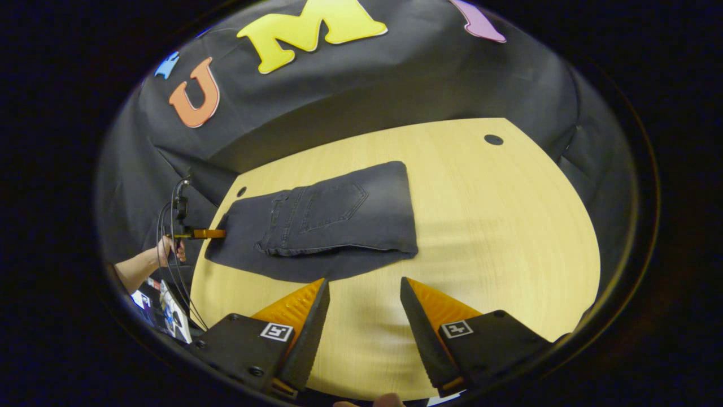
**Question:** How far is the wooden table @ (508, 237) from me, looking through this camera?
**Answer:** 22.4 cm

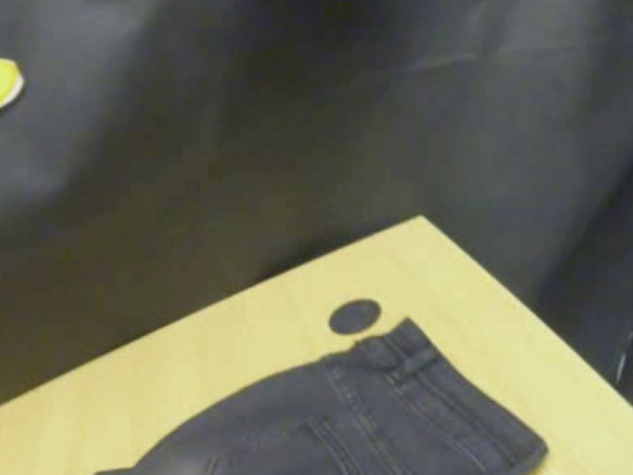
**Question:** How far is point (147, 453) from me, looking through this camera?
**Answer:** 41.3 cm

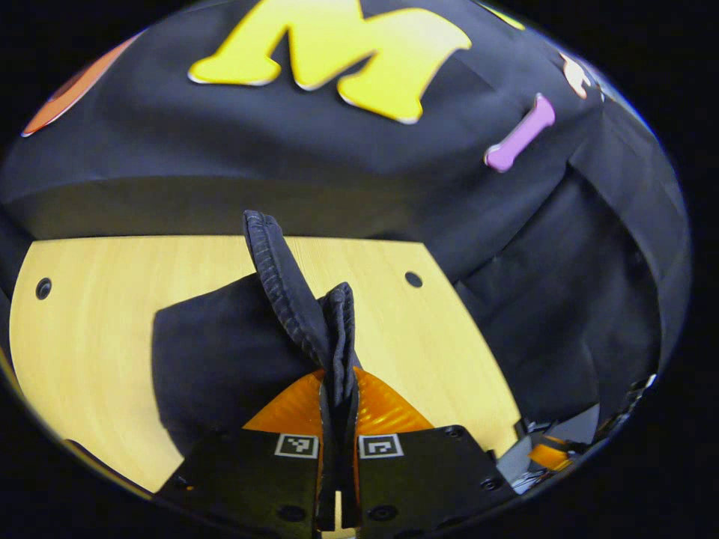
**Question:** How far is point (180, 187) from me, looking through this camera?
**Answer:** 26.8 cm

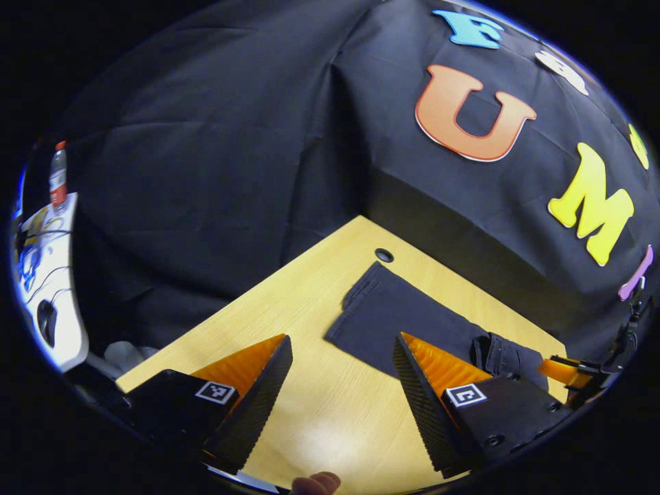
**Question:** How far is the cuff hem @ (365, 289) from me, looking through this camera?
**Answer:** 42.2 cm

